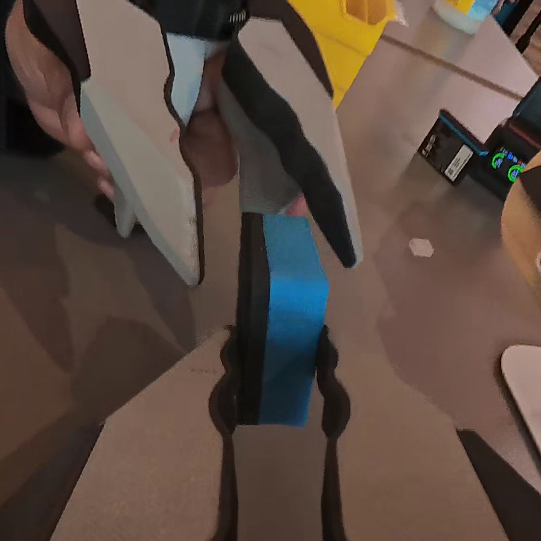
Operator: Which one is closer to the lens, the surface at (x=238, y=131) or the small black box at (x=452, y=157), in this image?
Robot: The surface at (x=238, y=131)
Operator: Who's closer to the camera, the surface at (x=250, y=106) or the surface at (x=274, y=421)?
Robot: The surface at (x=274, y=421)
Operator: Let me know the depth of the surface at (x=2, y=470). Measure in centimeters. Roughly is fine. Don't use digits.
Robot: Seventeen centimetres
Operator: depth from camera for the surface at (x=350, y=504)
Measure in centimeters. Roughly is fine. Don't use digits.
Robot: Seven centimetres
Operator: Estimate how far from the lens the surface at (x=248, y=462) is. Measure in centimeters. Roughly is fine. Don't use digits.
Robot: Twenty centimetres
Operator: I'm checking: the surface at (x=331, y=342) further than 30 centimetres from the camera? Answer yes or no.
Robot: No
Operator: Straight-line distance, the surface at (x=238, y=131) to the surface at (x=2, y=470), in centimeters? Roughly is fine. Don't use digits.
Robot: Sixteen centimetres
